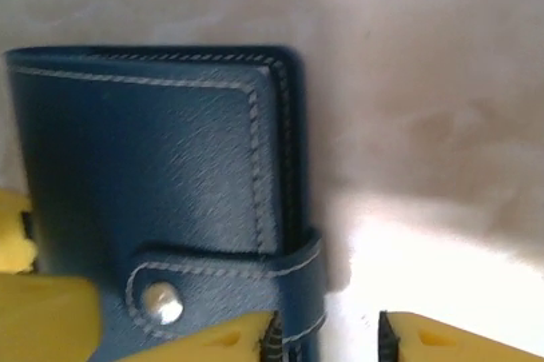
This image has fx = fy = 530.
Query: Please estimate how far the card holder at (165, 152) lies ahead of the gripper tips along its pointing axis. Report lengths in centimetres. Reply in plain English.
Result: 2.7 cm ahead.
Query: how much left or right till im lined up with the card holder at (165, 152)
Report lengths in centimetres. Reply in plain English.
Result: That's 3.4 cm left.
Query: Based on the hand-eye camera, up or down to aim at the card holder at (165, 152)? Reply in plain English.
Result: Up in the wrist-cam view.
